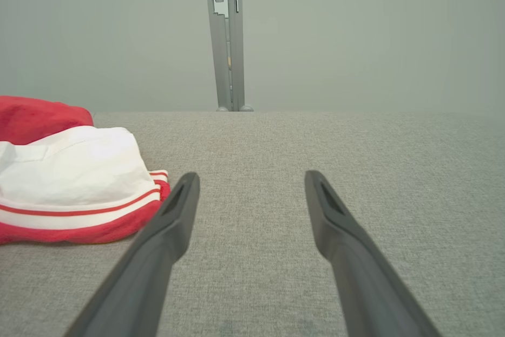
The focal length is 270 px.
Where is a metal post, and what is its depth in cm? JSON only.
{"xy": [220, 34], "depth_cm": 64.1}
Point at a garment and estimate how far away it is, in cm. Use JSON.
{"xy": [58, 180], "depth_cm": 21.8}
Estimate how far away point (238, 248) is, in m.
0.199
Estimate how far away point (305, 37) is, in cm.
63.5
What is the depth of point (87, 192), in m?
0.214
